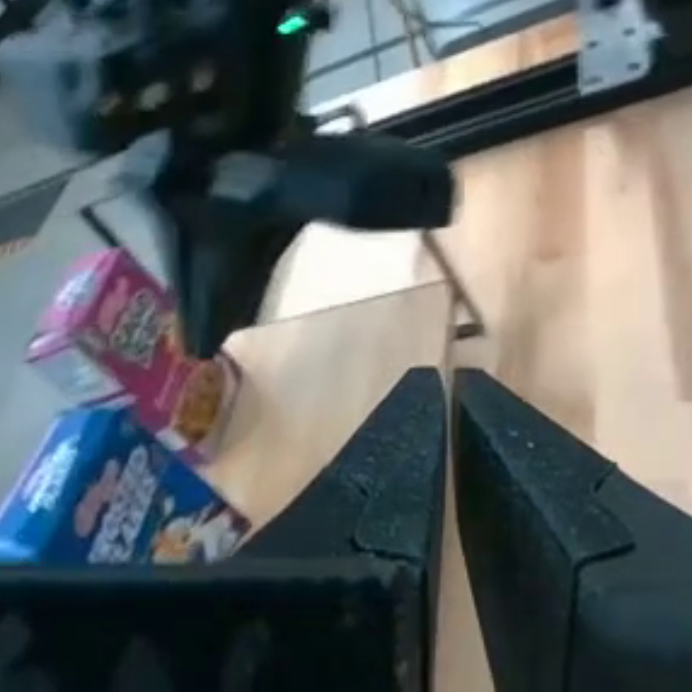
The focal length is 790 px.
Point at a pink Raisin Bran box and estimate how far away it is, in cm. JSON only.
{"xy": [107, 352], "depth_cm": 41.9}
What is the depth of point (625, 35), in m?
0.624
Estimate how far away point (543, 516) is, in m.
0.065
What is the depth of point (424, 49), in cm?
128.3
